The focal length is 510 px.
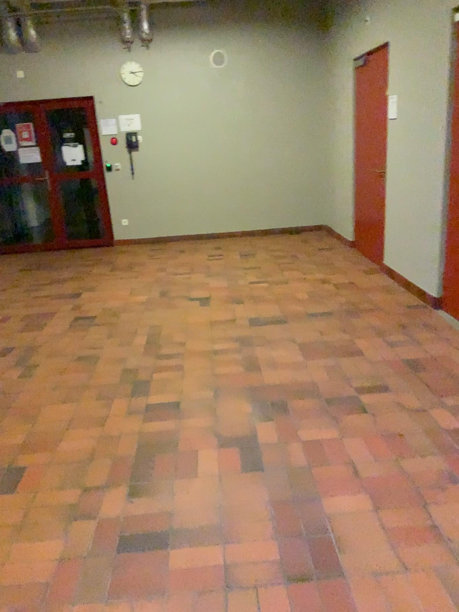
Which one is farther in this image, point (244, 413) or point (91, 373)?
point (91, 373)

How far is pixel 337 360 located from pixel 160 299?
2077 millimetres

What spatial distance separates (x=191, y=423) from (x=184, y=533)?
80 centimetres

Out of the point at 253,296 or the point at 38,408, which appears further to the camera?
the point at 253,296

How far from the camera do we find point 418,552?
5.92ft

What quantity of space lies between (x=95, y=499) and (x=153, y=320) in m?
2.22

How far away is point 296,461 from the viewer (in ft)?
7.69

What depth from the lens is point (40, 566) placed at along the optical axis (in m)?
1.85

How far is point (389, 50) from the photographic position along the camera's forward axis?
474cm

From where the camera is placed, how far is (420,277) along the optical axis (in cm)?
433

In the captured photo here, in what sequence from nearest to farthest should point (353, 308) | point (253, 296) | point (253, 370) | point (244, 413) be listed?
point (244, 413) < point (253, 370) < point (353, 308) < point (253, 296)

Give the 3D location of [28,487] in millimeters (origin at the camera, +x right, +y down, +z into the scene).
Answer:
(-901, 850, 2299)

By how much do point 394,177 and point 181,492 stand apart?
3.74 meters

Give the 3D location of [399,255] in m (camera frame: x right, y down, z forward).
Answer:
(1.60, -0.41, 4.78)

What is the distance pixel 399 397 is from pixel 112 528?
168 cm

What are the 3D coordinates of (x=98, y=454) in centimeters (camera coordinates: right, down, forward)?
(-64, 76, 250)

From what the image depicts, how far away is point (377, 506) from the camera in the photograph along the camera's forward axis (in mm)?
2027

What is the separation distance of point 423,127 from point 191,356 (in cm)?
261

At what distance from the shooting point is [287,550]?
72.8 inches

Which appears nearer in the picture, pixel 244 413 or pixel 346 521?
pixel 346 521

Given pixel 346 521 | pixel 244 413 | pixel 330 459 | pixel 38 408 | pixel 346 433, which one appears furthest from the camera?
pixel 38 408

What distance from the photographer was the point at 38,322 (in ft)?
14.5

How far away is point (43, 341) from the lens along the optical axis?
398 centimetres
